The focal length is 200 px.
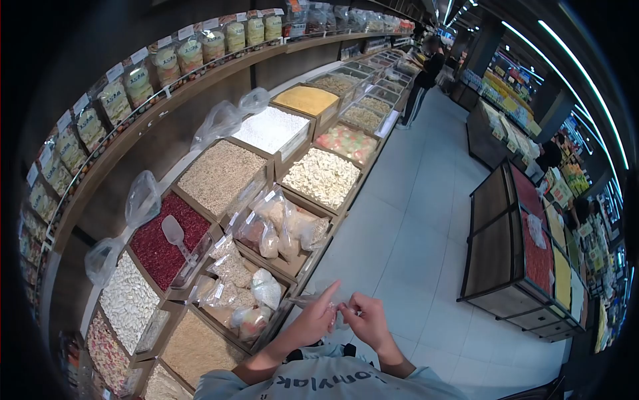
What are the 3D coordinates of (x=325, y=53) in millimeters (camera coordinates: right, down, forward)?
(-32, -1527, 1509)

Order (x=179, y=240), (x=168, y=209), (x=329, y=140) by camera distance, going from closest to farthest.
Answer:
(x=179, y=240) → (x=168, y=209) → (x=329, y=140)

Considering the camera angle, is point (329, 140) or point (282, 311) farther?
point (329, 140)

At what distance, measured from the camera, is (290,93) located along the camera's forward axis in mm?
1063

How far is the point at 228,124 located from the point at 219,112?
0.269 feet

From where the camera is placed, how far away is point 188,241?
59.8 centimetres

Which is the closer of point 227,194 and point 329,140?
point 227,194

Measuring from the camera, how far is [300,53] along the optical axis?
4.188 feet

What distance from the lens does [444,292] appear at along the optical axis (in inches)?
69.15

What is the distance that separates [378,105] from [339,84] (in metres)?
0.455

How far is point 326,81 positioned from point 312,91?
1.143ft

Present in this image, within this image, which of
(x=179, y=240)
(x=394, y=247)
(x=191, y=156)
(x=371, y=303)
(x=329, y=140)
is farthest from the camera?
(x=394, y=247)

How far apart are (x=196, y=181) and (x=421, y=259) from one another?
201.5 cm

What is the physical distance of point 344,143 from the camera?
3.915 ft

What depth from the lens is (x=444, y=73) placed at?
17.050 feet

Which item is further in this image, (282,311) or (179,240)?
(282,311)

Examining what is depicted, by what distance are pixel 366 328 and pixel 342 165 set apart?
847mm

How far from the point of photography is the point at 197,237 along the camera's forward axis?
2.002 ft

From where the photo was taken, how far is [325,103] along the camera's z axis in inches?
41.39

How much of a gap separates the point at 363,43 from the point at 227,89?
2.161 metres

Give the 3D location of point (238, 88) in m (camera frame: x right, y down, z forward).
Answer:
(-0.502, -0.692, 0.896)

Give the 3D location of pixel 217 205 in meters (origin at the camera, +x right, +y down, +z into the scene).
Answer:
(-0.408, -0.028, 0.666)

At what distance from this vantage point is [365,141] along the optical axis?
1.246m
